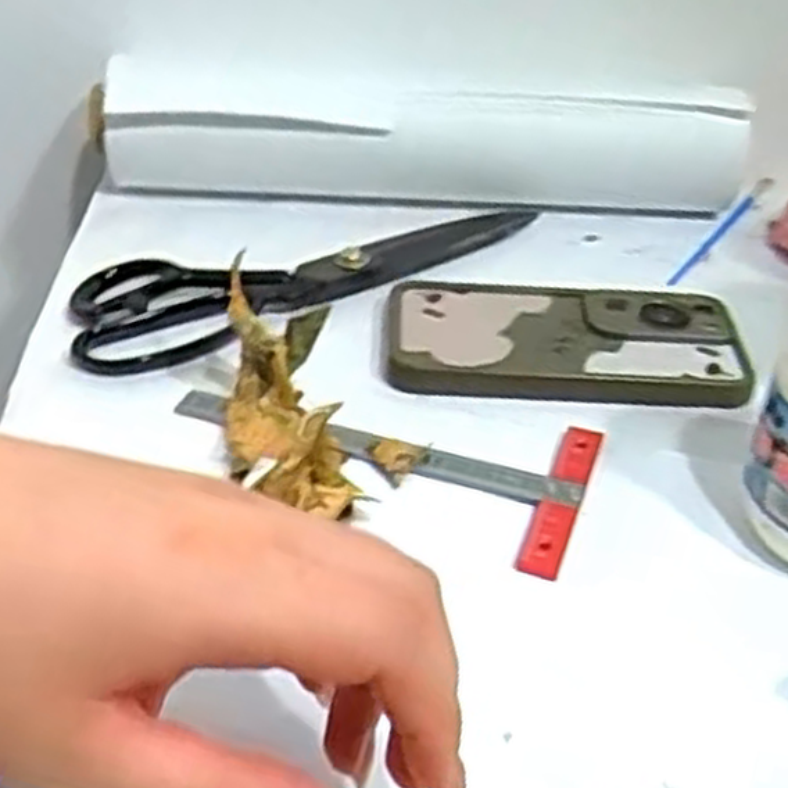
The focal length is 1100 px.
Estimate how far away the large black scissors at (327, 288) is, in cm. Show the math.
Edge pixels: (69, 311), (535, 217)
Actual span across the view ≈ 22.8 cm
Apparent span = sqrt((535 - 69)^2 + (311 - 217)^2) = 475 px
Depth = focal length * actual span / apparent span = 1100 * 22.8 / 475 = 52.8 cm
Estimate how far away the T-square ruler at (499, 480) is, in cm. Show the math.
Edge pixels: (186, 395), (576, 524)
Actual span across the view ≈ 16.3 cm
Apparent span = sqrt((576 - 186)^2 + (524 - 395)^2) = 411 px
Depth = focal length * actual span / apparent span = 1100 * 16.3 / 411 = 43.6 cm
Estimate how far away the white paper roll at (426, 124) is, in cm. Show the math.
Edge pixels: (100, 116), (749, 153)
Actual span across the view ≈ 36.0 cm
Apparent span = sqrt((749 - 100)^2 + (153 - 116)^2) = 650 px
Depth = focal length * actual span / apparent span = 1100 * 36.0 / 650 = 60.9 cm
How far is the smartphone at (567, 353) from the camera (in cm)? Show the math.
Edge pixels: (381, 337), (747, 353)
Actual span across the view ≈ 16.8 cm
Apparent span = sqrt((747 - 381)^2 + (353 - 337)^2) = 366 px
Depth = focal length * actual span / apparent span = 1100 * 16.8 / 366 = 50.5 cm
